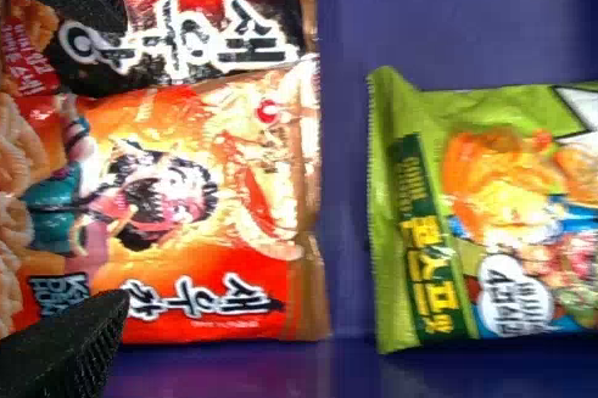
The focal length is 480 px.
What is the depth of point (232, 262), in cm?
27.0
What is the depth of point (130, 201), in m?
0.259
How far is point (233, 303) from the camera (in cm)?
27.7
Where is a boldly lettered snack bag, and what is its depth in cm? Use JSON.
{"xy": [535, 209], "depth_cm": 25.3}
